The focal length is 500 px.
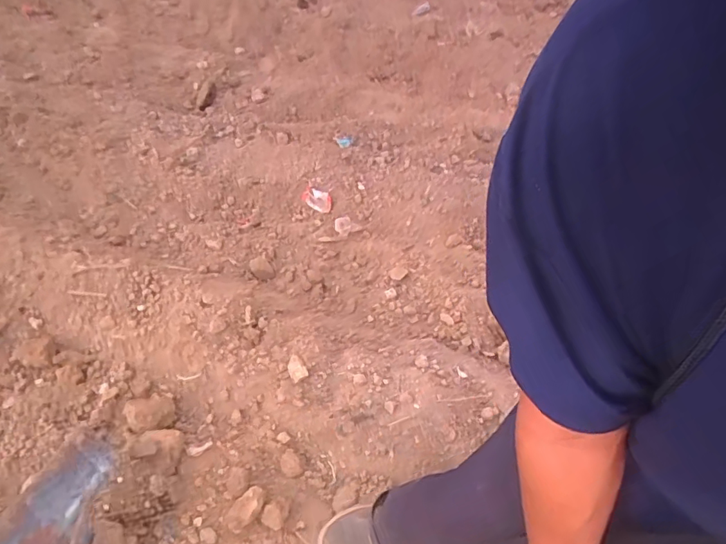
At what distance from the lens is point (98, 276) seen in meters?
1.57

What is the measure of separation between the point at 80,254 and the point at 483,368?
1382mm

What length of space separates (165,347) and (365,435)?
2.116 ft

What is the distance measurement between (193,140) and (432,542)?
198.5 cm

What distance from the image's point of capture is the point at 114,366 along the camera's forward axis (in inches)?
58.82

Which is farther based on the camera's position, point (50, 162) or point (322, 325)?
point (50, 162)

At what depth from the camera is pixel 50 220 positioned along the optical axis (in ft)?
6.26

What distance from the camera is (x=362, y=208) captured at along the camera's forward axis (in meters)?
1.96

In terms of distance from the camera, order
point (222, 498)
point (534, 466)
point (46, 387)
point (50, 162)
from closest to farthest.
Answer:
point (534, 466) < point (222, 498) < point (46, 387) < point (50, 162)

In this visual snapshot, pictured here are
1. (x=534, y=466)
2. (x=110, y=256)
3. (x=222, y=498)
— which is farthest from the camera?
(x=110, y=256)

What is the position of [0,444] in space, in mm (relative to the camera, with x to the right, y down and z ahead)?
(-978, 464, 1352)

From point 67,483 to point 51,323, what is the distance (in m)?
0.66

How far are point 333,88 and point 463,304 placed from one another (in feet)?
4.74

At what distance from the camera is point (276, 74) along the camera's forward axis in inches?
104.37

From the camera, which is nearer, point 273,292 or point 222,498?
point 222,498

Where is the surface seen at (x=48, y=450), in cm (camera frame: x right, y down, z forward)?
(-85.2, 48.4, 136.0)

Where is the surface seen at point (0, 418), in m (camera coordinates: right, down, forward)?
(-1.013, 0.411, 1.402)

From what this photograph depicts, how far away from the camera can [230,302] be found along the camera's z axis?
1470mm

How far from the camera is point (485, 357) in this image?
5.089ft

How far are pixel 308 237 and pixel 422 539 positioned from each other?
1.26m

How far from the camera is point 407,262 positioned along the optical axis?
5.804ft

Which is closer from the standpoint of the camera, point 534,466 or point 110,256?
point 534,466

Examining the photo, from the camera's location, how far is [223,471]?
4.283ft
